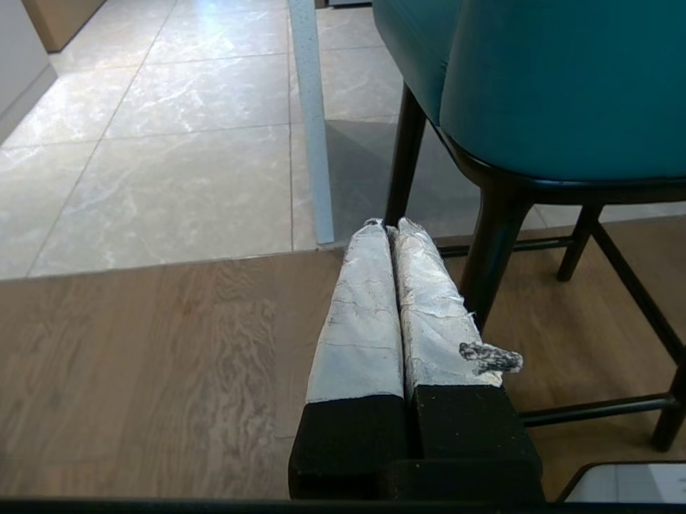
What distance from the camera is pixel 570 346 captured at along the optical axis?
0.864m

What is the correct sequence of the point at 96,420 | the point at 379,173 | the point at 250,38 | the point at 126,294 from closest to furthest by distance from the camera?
the point at 96,420 → the point at 126,294 → the point at 379,173 → the point at 250,38

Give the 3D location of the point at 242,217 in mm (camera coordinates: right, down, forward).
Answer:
(-250, -98, 1158)

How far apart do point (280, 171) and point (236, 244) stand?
0.300 m

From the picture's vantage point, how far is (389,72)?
1717 millimetres

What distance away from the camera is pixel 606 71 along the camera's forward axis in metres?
0.267

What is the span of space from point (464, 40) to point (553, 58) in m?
0.058

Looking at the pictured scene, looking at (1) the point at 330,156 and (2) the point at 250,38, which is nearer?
(1) the point at 330,156

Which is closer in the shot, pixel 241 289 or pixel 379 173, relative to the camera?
pixel 241 289

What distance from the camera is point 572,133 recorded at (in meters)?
0.301

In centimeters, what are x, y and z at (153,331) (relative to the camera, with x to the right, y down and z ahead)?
(-37.5, 14.8, 92.1)

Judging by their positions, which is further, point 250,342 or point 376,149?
point 376,149

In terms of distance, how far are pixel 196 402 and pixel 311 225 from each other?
0.494 metres

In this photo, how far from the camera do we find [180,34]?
6.727 feet

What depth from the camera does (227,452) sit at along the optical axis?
0.752 metres

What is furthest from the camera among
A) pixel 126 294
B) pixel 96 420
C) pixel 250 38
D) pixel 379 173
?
pixel 250 38

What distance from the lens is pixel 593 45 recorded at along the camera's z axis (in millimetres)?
257

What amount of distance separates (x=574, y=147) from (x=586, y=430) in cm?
62.2

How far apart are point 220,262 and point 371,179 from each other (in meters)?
0.460

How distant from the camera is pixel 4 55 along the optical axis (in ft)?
4.834

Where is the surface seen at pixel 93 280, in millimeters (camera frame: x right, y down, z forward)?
(-545, 53, 1016)

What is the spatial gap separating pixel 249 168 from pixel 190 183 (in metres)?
0.166

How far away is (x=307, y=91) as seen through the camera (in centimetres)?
83.7
